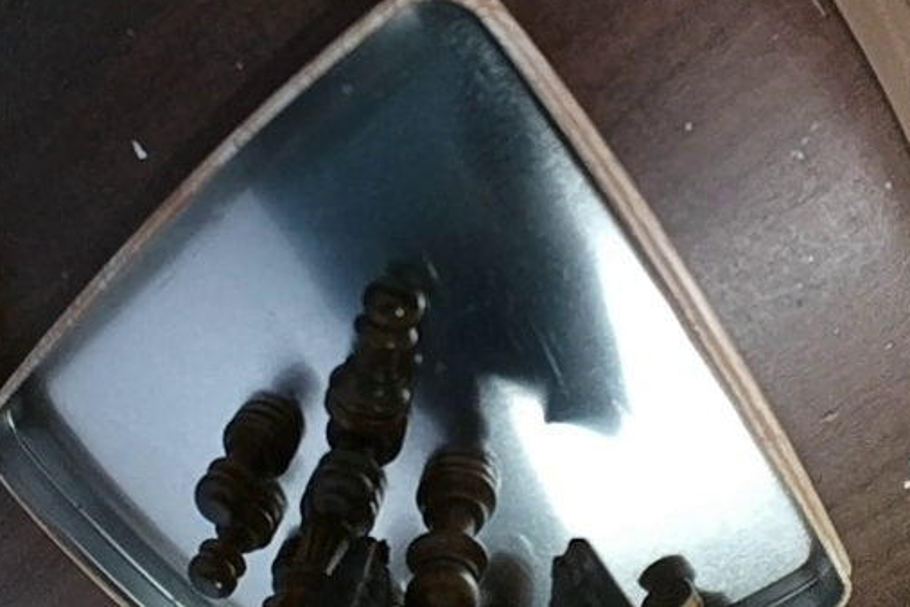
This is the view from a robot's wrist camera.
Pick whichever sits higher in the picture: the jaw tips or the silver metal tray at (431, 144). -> In the picture, the silver metal tray at (431, 144) appears higher than the jaw tips.
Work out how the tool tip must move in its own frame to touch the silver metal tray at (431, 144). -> In the end effector's own frame, reaching the silver metal tray takes a move of 0.007 metres to the left, 0.061 metres up and 0.039 metres forward.
